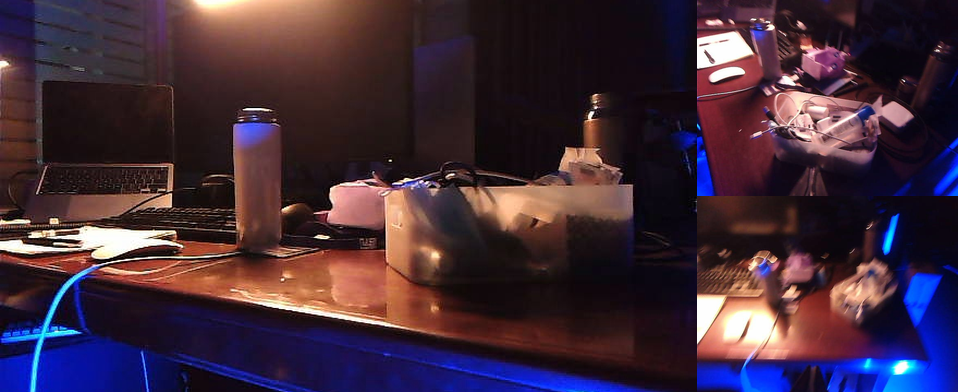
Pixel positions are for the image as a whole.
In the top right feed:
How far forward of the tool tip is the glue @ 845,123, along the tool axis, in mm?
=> For the fingertips to be even with the glue @ 845,123, the arm must advance 246 millimeters.
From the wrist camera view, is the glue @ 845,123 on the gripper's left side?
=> No.
